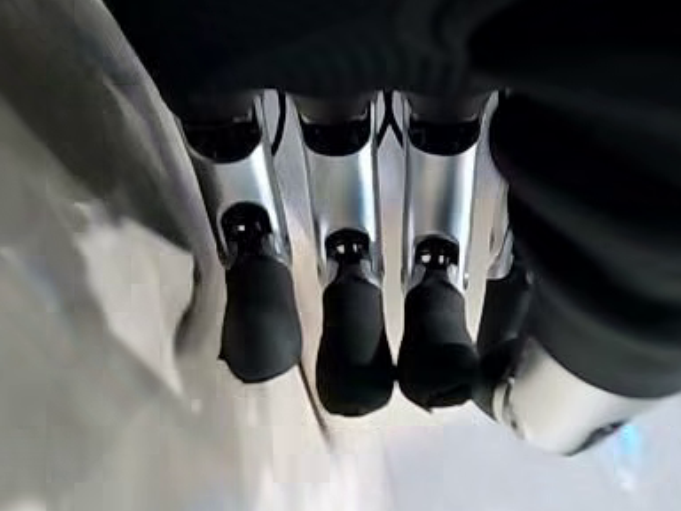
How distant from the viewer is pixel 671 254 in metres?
0.06

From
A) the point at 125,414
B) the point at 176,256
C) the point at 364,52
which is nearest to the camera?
the point at 364,52

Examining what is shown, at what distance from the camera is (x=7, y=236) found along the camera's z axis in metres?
0.08

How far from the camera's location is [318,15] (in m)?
0.07

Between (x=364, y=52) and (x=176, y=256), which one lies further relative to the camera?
(x=176, y=256)

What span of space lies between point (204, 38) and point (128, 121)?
4.6 cm

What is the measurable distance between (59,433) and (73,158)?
0.04 m

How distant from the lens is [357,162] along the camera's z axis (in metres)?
0.14

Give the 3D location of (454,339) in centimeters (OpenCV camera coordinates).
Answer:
(2.6, 1.9, 12.1)

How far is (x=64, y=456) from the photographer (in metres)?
0.08

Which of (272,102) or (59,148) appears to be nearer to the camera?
(59,148)

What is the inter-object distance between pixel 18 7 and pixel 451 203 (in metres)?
0.09

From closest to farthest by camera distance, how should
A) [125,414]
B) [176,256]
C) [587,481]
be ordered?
[125,414] < [176,256] < [587,481]

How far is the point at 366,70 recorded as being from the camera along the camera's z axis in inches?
3.13

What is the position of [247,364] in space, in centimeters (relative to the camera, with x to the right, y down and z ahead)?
(-2.0, 2.4, 12.1)

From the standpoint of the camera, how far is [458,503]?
16.70 inches

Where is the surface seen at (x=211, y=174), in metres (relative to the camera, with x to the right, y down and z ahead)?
(-0.028, -0.017, 0.128)

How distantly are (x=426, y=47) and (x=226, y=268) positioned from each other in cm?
7.7

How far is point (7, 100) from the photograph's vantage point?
86mm

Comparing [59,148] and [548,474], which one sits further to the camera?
[548,474]

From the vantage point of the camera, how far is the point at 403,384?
12.6 centimetres

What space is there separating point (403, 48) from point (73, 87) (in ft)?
0.20

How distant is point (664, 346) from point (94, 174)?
96 millimetres
